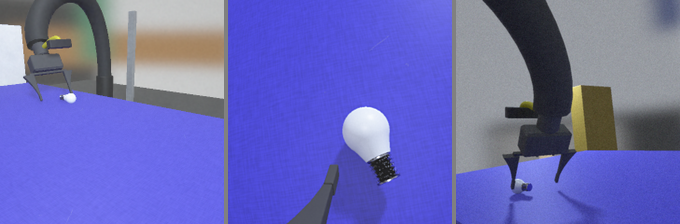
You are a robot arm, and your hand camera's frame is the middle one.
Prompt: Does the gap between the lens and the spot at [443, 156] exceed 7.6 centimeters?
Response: Yes

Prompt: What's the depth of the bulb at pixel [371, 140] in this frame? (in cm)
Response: Roughly 13.0 centimeters

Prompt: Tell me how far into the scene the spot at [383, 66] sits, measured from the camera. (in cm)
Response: Roughly 17.2 centimeters

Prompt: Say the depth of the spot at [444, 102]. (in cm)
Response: Roughly 15.5 centimeters

